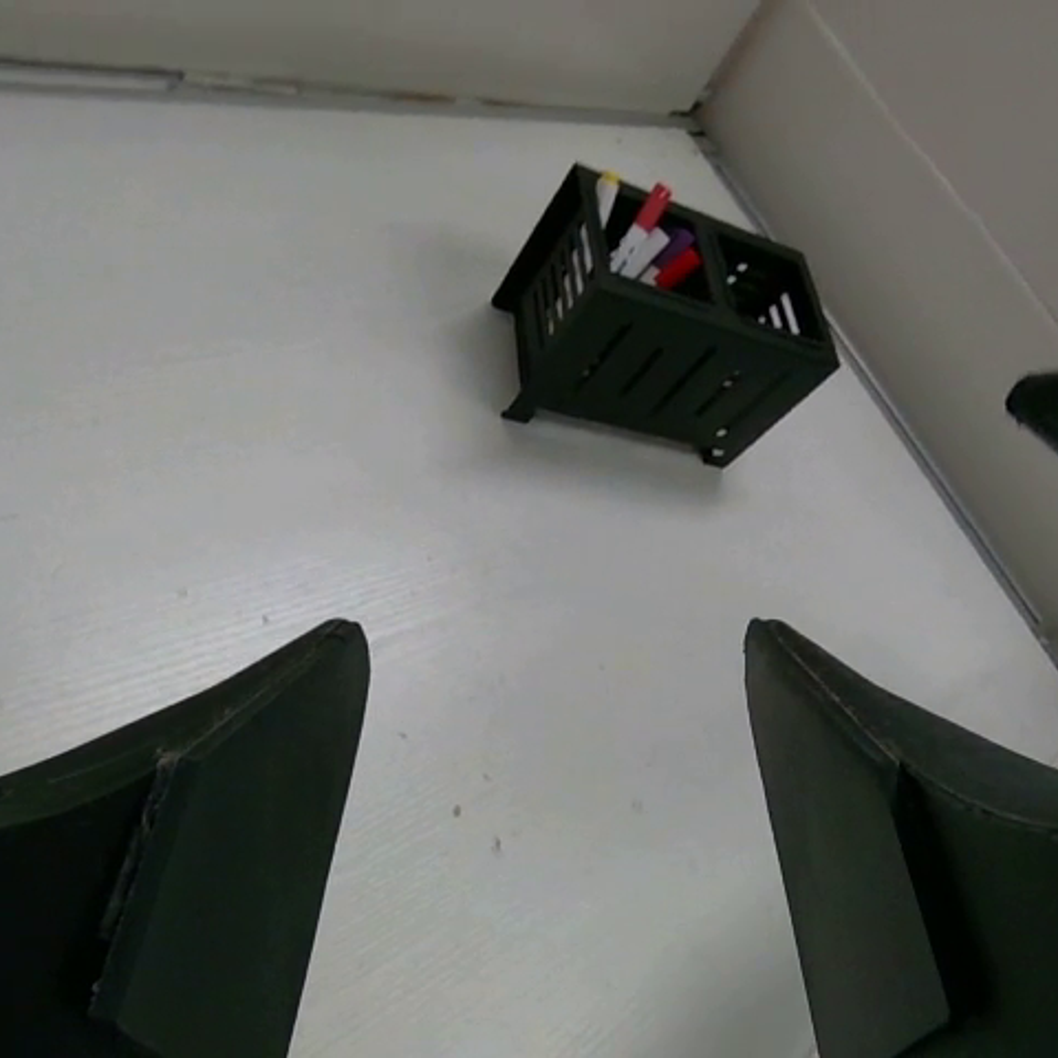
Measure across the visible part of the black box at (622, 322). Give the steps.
Real size ~ 22.1 cm
Endpoints: (506, 276), (805, 396)
Size in pixels = sqrt((805 - 506)**2 + (396 - 276)**2) = 322 px
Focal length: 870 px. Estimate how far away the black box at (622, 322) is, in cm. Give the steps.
Depth = focal length * real size / size in pixels = 870 * 22.1 / 322 = 59.7 cm
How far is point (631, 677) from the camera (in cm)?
52.5
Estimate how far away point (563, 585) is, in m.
0.533
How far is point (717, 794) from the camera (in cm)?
51.5
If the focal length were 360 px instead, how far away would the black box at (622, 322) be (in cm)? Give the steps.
Depth = focal length * real size / size in pixels = 360 * 22.1 / 322 = 24.7 cm
